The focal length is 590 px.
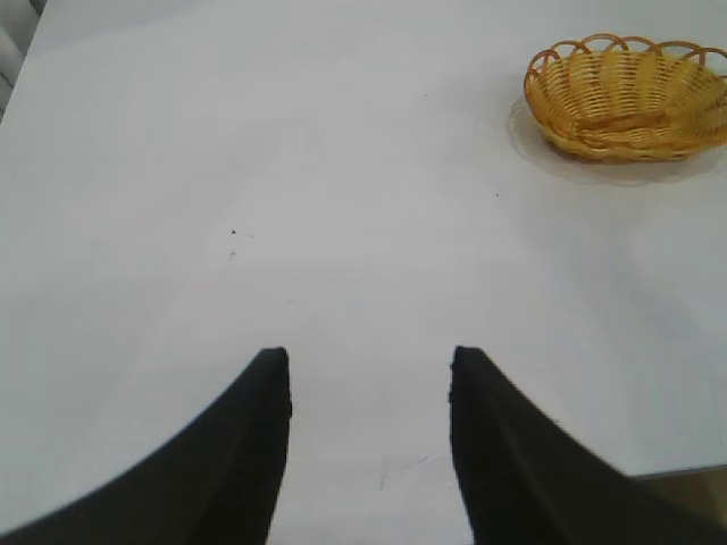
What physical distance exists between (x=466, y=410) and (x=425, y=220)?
1.024 feet

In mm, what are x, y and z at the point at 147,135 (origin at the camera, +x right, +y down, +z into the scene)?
(-176, -96, 465)

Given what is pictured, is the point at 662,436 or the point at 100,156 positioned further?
the point at 100,156

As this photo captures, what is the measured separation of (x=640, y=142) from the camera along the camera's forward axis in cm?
40.6

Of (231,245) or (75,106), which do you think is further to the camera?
(75,106)

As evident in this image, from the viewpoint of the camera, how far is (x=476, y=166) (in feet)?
1.46

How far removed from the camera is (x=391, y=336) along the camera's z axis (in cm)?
36.3

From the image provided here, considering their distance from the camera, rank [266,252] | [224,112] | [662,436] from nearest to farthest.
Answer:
[662,436], [266,252], [224,112]

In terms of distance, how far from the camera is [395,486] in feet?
1.02

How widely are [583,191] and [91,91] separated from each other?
404mm

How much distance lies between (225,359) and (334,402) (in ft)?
0.24

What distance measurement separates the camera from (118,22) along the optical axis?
551 millimetres

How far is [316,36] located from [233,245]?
0.24m

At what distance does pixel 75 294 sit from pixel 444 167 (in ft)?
0.89

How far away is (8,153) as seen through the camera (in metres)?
0.46

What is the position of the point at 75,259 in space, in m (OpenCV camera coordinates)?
(-0.198, 0.001, 0.397)

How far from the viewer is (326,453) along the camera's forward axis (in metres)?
0.32

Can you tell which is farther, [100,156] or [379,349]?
[100,156]

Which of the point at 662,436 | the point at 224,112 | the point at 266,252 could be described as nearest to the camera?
the point at 662,436

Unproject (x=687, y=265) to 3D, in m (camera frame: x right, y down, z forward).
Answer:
(0.210, 0.005, 0.391)

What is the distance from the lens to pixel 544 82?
18.30 inches

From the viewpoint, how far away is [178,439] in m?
0.09

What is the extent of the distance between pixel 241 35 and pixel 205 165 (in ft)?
0.53
